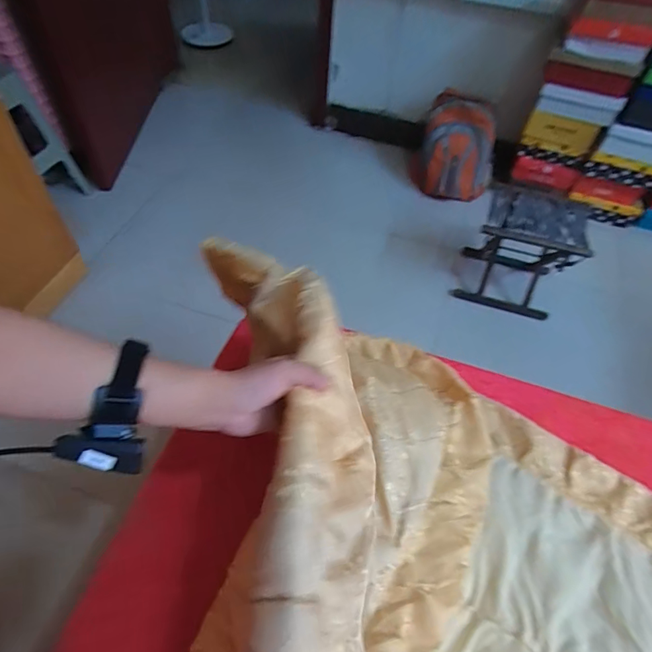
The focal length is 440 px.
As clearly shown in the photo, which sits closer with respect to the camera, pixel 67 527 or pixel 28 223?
pixel 67 527

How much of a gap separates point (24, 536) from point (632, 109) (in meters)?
2.259

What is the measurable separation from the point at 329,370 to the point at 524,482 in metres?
0.426

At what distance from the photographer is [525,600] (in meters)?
0.584

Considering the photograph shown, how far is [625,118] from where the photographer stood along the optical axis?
1619 millimetres

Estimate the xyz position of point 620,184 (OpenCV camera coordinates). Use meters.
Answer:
(1.177, -0.567, 1.775)

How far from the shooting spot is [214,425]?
40.8cm

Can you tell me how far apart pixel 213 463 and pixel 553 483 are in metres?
0.528

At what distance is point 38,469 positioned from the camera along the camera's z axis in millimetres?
1043

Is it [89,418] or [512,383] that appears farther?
[512,383]

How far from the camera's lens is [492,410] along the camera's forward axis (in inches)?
29.49

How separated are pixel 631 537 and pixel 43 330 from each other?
2.600 feet

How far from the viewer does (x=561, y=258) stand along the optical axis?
1426 millimetres

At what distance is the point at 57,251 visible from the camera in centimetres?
122.3

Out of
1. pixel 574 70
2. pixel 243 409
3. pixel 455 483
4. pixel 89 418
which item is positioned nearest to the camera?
pixel 89 418

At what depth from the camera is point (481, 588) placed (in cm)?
59.4

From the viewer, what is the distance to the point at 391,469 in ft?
2.085

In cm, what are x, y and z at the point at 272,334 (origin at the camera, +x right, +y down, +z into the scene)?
(-6.2, 1.0, 51.2)

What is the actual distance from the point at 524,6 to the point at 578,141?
0.543 m

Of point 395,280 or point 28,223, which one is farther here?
point 395,280

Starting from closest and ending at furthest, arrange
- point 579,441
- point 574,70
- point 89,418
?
1. point 89,418
2. point 579,441
3. point 574,70

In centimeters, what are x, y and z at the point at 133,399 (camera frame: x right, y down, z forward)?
(-15.8, 6.1, 36.5)

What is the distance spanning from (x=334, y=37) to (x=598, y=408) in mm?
1809
